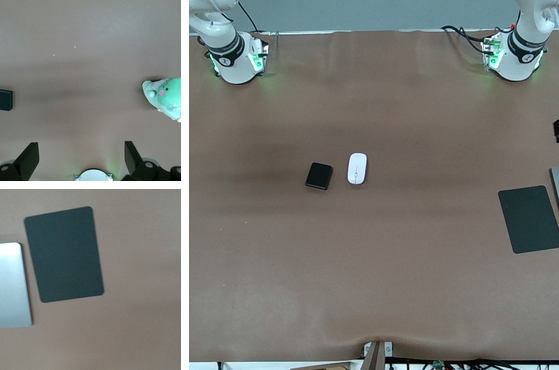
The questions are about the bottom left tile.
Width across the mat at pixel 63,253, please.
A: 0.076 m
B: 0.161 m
B
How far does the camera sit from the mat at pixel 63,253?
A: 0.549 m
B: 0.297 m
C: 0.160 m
A
